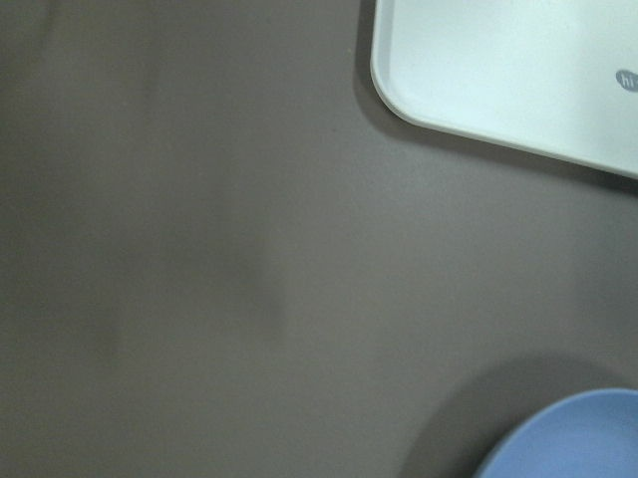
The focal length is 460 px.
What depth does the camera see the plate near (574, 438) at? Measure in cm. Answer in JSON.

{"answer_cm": 26.8}

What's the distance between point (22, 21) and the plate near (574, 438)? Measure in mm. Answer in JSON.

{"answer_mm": 379}

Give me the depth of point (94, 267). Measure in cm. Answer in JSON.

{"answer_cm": 22.5}

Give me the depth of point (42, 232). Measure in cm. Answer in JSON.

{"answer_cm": 22.2}

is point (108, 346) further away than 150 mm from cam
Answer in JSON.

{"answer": true}

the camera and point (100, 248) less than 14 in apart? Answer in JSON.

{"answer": true}

